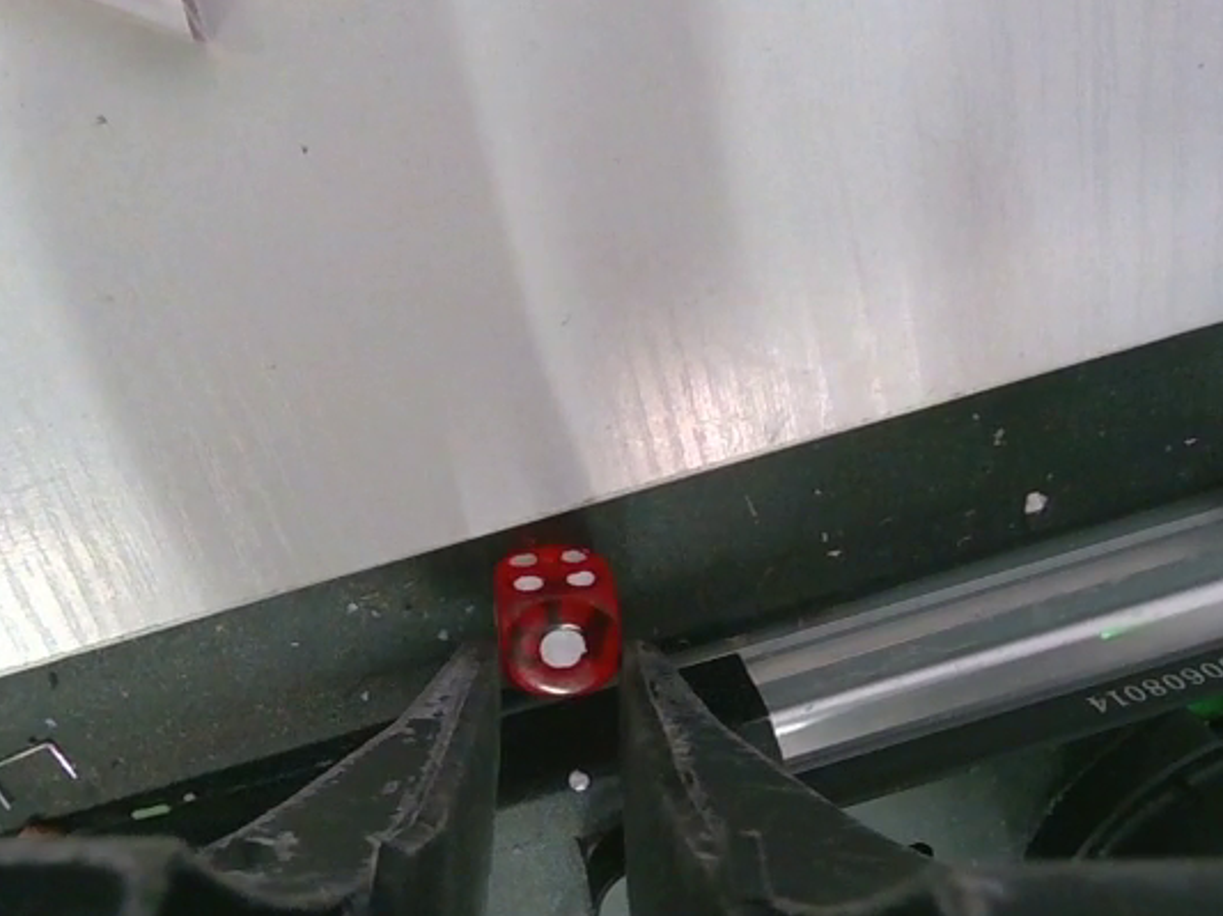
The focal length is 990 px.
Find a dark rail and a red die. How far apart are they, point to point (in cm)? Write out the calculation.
Dark rail: at (1013, 487), depth ≈ 15.8 cm
Red die: at (554, 618), depth ≈ 14.3 cm
Difference across the image ≈ 7.6 cm
Depth difference = 15.8 - 14.3 = 1.5 cm
Straight-line distance = √(difference across the image² + depth difference²) = √(7.6² + 1.5²) = 7.7 cm
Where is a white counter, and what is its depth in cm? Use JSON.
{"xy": [49, 338], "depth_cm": 11.7}
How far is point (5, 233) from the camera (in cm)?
11.2
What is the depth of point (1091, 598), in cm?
16.0
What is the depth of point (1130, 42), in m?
0.119
